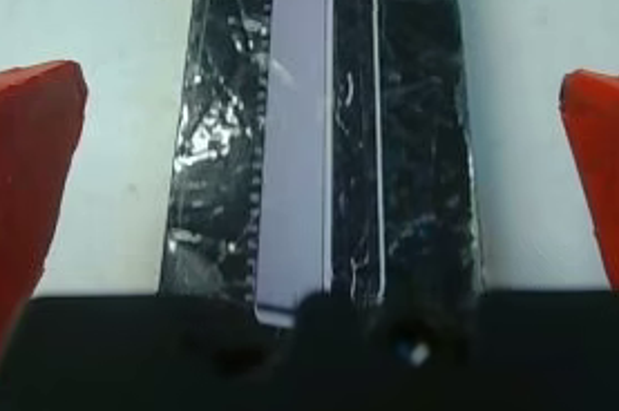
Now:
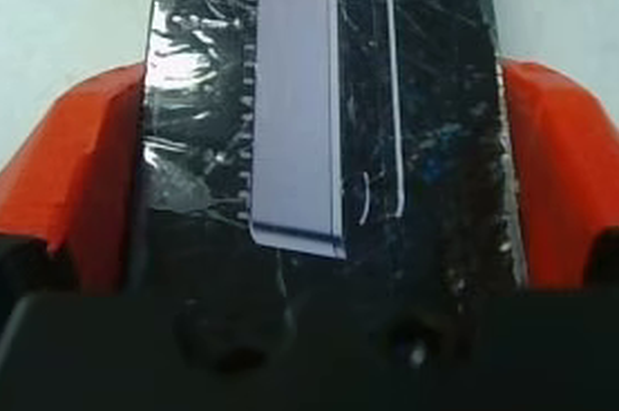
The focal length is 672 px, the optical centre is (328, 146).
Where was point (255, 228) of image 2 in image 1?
[259, 309]
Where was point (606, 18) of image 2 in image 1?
[549, 62]
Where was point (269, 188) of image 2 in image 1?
[270, 273]
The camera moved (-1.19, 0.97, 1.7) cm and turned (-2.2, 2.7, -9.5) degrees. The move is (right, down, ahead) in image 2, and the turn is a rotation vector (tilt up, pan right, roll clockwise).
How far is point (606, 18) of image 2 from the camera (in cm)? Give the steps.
In image 1: (549, 62)
Lens distortion: small
Without the rotation = (549, 62) rotated by (2.2, -2.7, 9.5) degrees = (528, 72)
Disparity in x = 528 − 606 = -78 px
Pixels from centre = 528 − 328 = 200 px
Depth = (focal length × move right − pixels from centre × move ahead) / disparity = (672 × (-1.19) − 200 × 1.7) / (-78) = (-799.68 − 340) / (-78) = -1139.68 / (-78) = 14.6 cm
